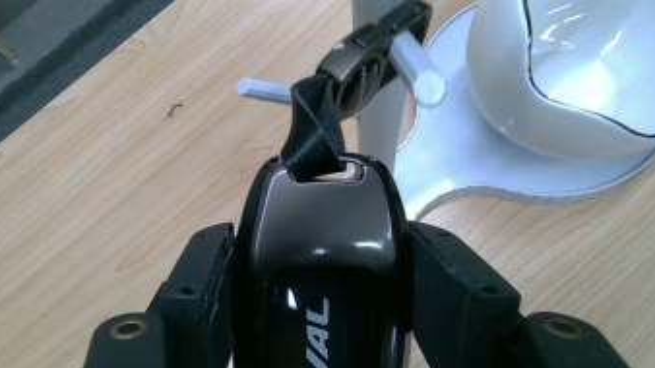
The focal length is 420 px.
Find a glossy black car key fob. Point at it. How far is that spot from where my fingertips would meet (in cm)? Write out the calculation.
Where the fingertips would meet: at (313, 260), depth: about 11.4 cm
Glossy black car key fob: at (320, 293), depth: about 9.2 cm
Forward = object depth - fingertip depth = 9.2 - 11.4 = -2.2 cm
Right of the fingertips: about 0.0 cm
Down from the fingertips: about 0.6 cm
Distance = sqrt(forward^2 + right^2 + down^2) = sqrt((-2.2)^2 + 0.0^2 + 0.6^2) = 2.3 cm
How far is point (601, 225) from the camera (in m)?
0.273
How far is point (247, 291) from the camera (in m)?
0.095
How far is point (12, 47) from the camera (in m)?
1.257
